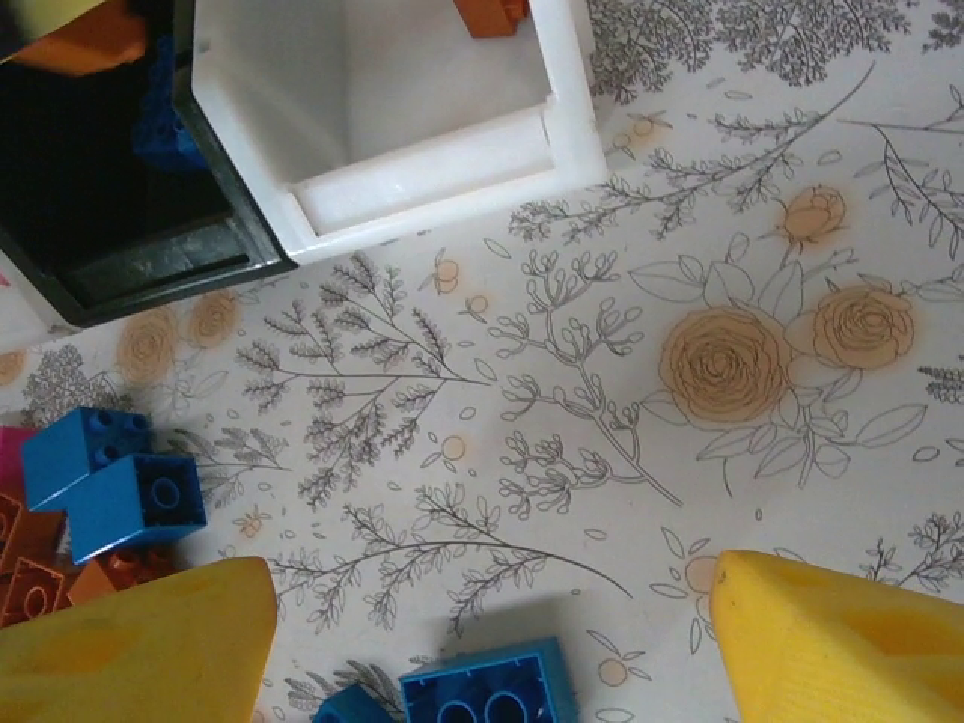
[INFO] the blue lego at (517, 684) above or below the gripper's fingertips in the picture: Below
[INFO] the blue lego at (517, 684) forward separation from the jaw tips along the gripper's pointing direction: 0.046 metres
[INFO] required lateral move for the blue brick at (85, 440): Left
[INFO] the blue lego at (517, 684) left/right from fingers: Right 0.008 metres
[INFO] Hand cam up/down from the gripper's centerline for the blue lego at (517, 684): Down
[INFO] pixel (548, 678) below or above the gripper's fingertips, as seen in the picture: Below
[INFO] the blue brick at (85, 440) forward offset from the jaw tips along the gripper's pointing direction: 0.137 metres
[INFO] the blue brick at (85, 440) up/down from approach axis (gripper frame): Down 0.061 metres
